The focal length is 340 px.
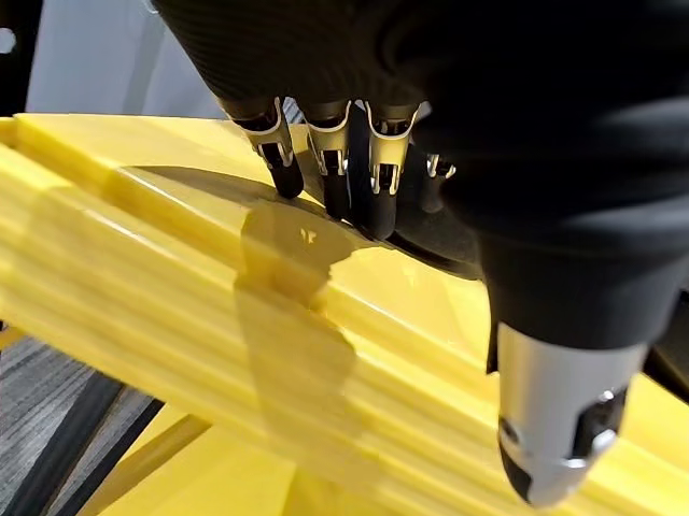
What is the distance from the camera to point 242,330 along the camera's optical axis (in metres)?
0.10

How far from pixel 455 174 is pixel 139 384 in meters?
0.11

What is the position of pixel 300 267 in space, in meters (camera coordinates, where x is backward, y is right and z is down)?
(-0.099, -0.015, -0.003)

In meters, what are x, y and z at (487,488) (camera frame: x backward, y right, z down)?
(-0.108, 0.043, 0.067)

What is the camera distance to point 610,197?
0.05m

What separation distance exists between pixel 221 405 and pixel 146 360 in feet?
0.09

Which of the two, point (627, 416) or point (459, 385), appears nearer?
point (459, 385)

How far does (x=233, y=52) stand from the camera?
76 millimetres

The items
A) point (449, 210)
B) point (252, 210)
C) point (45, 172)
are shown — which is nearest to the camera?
point (449, 210)

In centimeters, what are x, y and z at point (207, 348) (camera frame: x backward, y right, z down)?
(-10.1, -4.3, 2.1)

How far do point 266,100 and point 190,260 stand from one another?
2.48 inches

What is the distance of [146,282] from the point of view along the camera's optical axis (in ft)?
0.31

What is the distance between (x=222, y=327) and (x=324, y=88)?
71 mm

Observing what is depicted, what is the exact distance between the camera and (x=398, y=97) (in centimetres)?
9.1

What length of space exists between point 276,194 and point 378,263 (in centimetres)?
6.4

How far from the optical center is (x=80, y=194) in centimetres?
9.1

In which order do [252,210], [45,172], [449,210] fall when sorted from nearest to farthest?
[449,210] → [45,172] → [252,210]

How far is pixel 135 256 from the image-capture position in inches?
3.63

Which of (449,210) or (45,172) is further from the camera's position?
(45,172)

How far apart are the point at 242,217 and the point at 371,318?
5.3 centimetres

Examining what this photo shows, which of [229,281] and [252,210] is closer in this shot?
[229,281]

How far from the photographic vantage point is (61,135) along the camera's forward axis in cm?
9.6

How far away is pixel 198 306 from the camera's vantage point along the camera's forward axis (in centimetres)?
9.7
